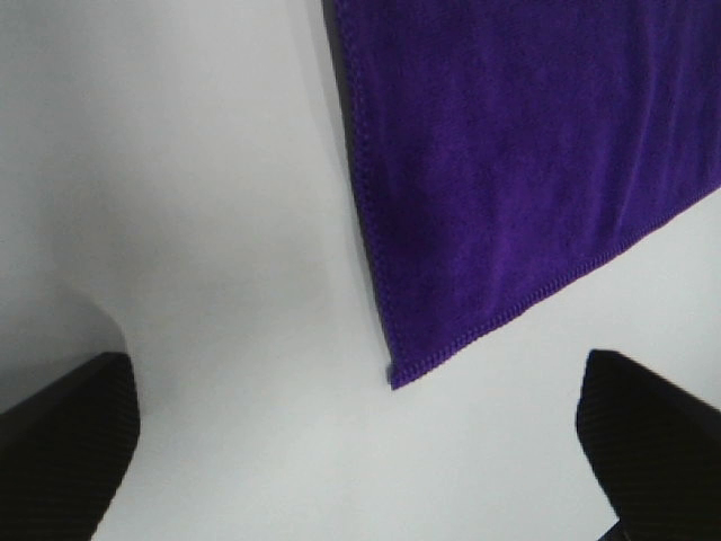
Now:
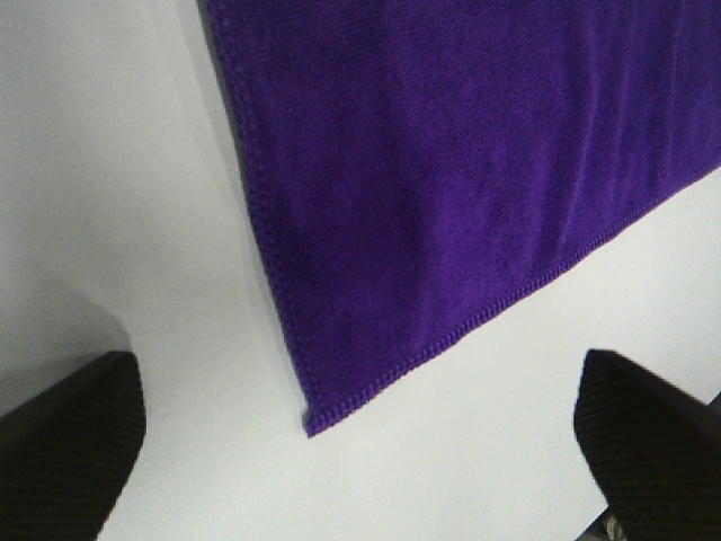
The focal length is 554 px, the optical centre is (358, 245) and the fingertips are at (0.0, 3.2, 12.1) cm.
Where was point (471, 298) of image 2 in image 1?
[536, 272]
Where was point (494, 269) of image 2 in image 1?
[557, 246]
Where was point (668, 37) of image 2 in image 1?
[719, 33]
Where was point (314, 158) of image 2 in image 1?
[408, 132]
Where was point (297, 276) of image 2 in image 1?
[390, 239]
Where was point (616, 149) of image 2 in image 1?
[670, 138]
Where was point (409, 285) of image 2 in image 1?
[484, 255]
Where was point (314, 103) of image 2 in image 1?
[411, 81]
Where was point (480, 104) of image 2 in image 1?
[551, 89]
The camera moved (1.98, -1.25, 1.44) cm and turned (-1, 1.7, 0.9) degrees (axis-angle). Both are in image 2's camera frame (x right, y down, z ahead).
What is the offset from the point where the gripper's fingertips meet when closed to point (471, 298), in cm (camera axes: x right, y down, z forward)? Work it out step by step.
In image 1: (536, 272)
Lens distortion: small
Corrected for the turn = (536, 272) rotated by (1, -1.7, -0.9) degrees = (518, 259)
Shift in x = 518 - 471 = 47 px
Pixels from centre = 518 - 358 = 160 px
Depth = (focal length * move right - pixels from centre * move ahead) / shift = (554 * 1.98 - 160 * 1.44) / 47 = (1096.92 - 230.4) / 47 = 866.52 / 47 = 18.4 cm
Right of the camera = (x - centre x) * depth / focal length = (471 - 358) * 18.4 / 554 = 3.8 cm
Down from the camera = (y - centre y) * depth / focal length = (298 - 245) * 18.4 / 554 = 1.8 cm
From the fingertips = (right, down, depth) - fingertips = (3.8, 1.8, 18.4) - (0.0, 3.2, 12.1) = (3.8, -1.4, 6.3) cm
If I closed now, would that point be between the fingertips? no
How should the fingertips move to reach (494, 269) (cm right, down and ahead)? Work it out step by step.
In image 1: (557, 246)
Lens distortion: small
Corrected for the turn = (557, 246) rotated by (1, -1.7, -0.9) degrees = (539, 233)
Shift in x = 539 - 494 = 45 px
Pixels from centre = 539 - 358 = 181 px
Depth = (focal length * move right - pixels from centre * move ahead) / shift = (554 * 1.98 - 181 * 1.44) / 45 = (1096.92 - 260.64) / 45 = 836.28 / 45 = 18.6 cm
Right of the camera = (x - centre x) * depth / focal length = (494 - 358) * 18.6 / 554 = 4.6 cm
Down from the camera = (y - centre y) * depth / focal length = (269 - 245) * 18.6 / 554 = 0.8 cm
From the fingertips = (right, down, depth) - fingertips = (4.6, 0.8, 18.6) - (0.0, 3.2, 12.1) = (4.6, -2.4, 6.5) cm
If I closed now, would that point be between the fingertips? no
